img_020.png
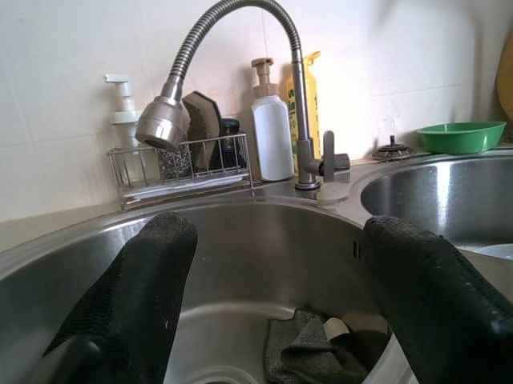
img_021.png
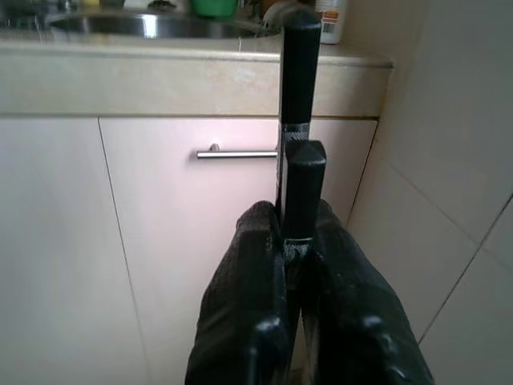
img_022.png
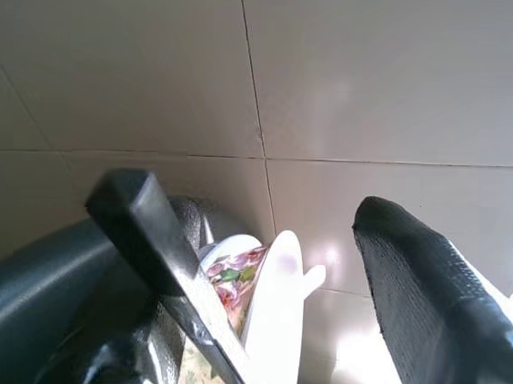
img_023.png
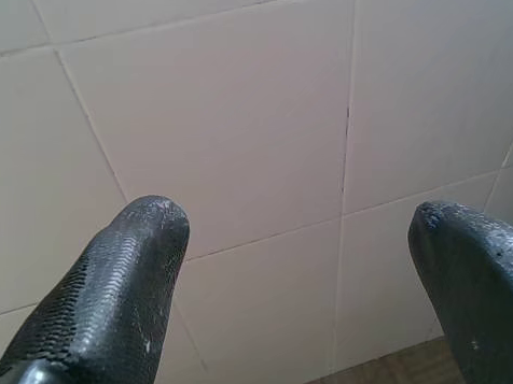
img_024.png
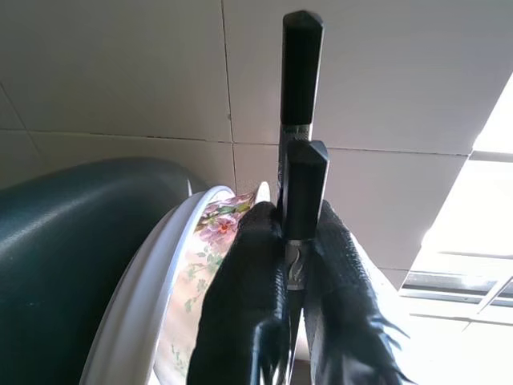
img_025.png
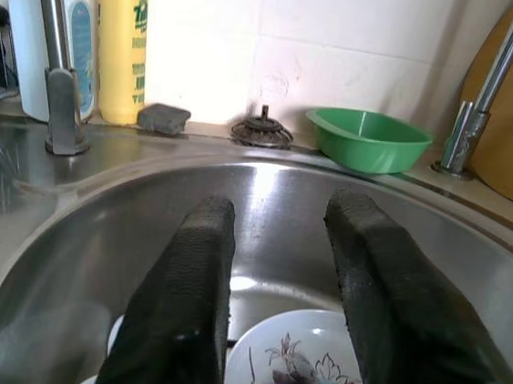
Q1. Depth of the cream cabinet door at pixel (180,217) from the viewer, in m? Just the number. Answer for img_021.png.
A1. 0.481

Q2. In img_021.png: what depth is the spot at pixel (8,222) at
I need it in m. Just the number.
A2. 0.434

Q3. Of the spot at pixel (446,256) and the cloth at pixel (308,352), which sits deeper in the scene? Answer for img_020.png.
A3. cloth at pixel (308,352)

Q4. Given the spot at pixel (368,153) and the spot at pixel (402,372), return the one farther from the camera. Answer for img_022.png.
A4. spot at pixel (368,153)

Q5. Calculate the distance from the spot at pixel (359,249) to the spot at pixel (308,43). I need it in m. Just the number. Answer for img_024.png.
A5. 0.047

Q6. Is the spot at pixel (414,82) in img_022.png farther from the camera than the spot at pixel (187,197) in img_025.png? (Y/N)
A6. N

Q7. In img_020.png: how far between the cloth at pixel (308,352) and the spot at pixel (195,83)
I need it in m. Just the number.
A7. 0.405

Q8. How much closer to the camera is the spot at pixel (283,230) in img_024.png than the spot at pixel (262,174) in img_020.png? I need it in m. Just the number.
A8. 0.433

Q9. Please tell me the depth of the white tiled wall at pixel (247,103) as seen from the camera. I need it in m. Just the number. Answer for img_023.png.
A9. 0.319

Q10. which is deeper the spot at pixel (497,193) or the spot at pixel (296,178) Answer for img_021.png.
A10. spot at pixel (497,193)

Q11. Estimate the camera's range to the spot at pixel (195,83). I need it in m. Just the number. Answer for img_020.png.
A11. 0.505

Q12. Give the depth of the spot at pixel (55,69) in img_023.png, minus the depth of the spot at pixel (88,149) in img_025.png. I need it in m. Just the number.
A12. -0.077

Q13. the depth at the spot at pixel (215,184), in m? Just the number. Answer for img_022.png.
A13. 0.397

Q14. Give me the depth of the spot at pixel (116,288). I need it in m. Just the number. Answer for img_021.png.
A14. 0.536

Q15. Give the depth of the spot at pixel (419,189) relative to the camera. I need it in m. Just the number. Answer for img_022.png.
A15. 0.331

